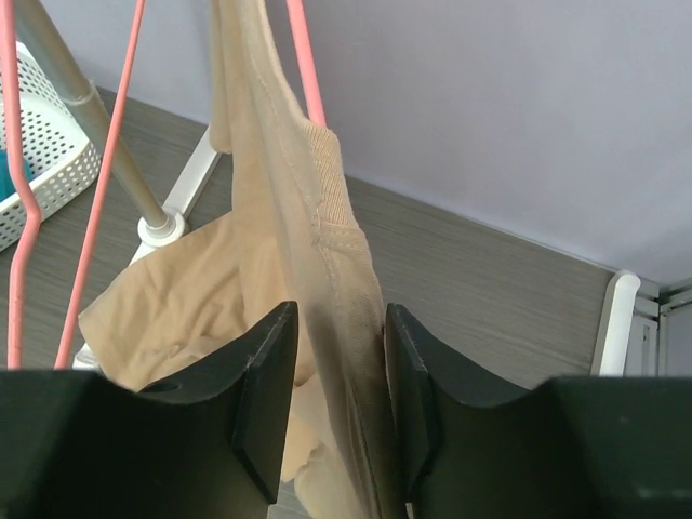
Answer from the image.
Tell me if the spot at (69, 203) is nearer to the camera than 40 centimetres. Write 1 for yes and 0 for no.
0
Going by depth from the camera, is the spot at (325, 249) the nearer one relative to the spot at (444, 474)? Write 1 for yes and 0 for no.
0
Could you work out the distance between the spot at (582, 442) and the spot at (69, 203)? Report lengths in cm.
I'd say 64.7 centimetres.
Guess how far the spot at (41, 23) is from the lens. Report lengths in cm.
Maybe 25.2 centimetres.
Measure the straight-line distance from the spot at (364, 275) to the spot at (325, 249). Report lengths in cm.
Approximately 1.5 centimetres.
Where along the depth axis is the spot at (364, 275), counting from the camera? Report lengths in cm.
It's roughly 13.4 centimetres from the lens.
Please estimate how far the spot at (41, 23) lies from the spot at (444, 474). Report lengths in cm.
Straight line: 32.4 centimetres.
